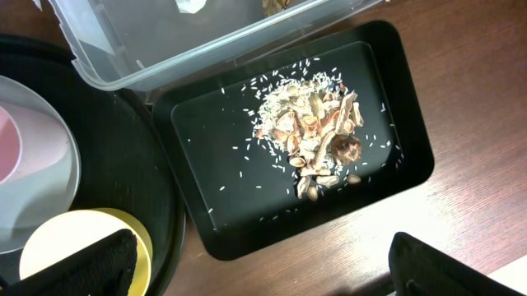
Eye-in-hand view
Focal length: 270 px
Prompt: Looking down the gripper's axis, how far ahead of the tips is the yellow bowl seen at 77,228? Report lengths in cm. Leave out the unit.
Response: 12.8

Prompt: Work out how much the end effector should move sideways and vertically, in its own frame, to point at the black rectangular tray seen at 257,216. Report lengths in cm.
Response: 0.6 to the left and 13.7 down

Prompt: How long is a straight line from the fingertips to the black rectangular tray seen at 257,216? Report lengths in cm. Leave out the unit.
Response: 23.1

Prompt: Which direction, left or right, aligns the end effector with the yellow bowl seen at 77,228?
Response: left

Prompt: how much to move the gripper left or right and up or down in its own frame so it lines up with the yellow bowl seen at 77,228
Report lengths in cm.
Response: 17.9 to the left and 10.8 down

